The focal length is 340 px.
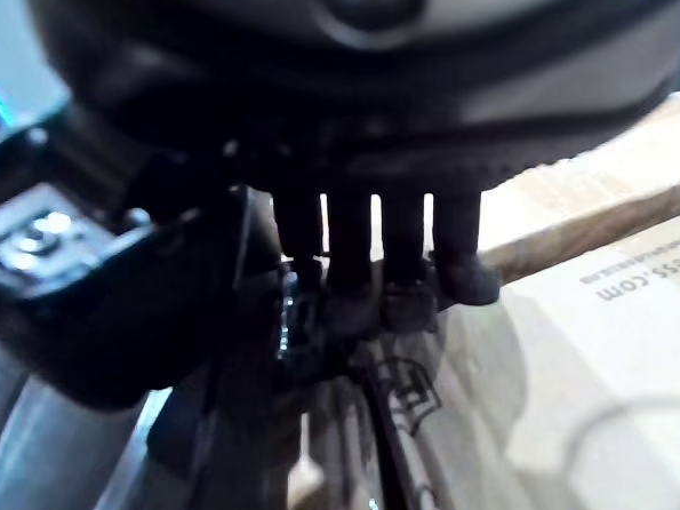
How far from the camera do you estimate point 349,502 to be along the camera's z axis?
69mm

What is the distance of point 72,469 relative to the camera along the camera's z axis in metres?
0.10

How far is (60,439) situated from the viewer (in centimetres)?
10.5

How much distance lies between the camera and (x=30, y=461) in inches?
4.03

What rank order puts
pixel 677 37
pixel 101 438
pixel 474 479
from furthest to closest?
pixel 101 438
pixel 474 479
pixel 677 37

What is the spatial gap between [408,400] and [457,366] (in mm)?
26

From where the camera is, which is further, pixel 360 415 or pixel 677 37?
pixel 360 415

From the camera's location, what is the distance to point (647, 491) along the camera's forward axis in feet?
0.24

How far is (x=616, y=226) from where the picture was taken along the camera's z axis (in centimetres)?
14.6

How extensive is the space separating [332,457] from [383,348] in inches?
1.16

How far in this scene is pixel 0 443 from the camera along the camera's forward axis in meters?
0.11

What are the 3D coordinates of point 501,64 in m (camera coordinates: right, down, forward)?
(0.022, -0.026, 0.048)

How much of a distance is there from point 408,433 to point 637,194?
5.75 inches

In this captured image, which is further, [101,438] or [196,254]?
[101,438]

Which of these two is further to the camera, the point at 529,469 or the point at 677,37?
the point at 529,469

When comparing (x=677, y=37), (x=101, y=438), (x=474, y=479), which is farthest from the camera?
(x=101, y=438)

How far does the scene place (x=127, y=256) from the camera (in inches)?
2.41

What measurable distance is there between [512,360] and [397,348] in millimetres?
40

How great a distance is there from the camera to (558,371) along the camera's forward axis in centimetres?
9.9

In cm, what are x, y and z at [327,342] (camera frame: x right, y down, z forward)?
(-0.3, 2.2, 8.8)

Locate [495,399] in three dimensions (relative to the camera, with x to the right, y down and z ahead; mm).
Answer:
(44, 41, 95)

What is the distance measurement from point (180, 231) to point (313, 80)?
0.04 metres

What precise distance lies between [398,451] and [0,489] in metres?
0.12
